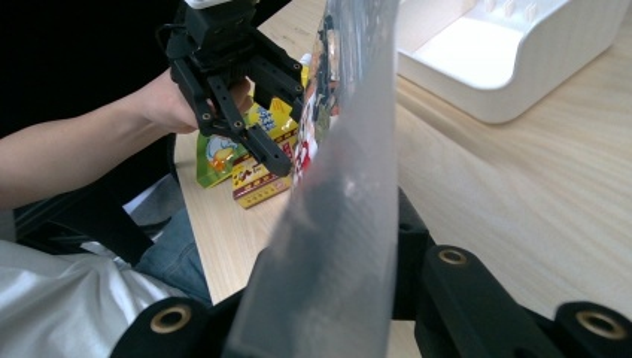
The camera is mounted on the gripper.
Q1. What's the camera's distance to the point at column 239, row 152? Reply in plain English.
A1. Seen from the camera, the point at column 239, row 152 lies at a depth of 0.384 metres.

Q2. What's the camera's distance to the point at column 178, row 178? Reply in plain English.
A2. Seen from the camera, the point at column 178, row 178 lies at a depth of 0.463 metres.

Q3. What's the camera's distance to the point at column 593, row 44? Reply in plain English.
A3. Seen from the camera, the point at column 593, row 44 lies at a depth of 0.245 metres.

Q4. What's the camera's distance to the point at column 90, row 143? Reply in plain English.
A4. Seen from the camera, the point at column 90, row 143 lies at a depth of 0.367 metres.

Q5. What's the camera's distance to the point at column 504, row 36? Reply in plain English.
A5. Seen from the camera, the point at column 504, row 36 lies at a depth of 0.329 metres.

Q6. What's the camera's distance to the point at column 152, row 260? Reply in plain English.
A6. Seen from the camera, the point at column 152, row 260 lies at a depth of 0.511 metres.

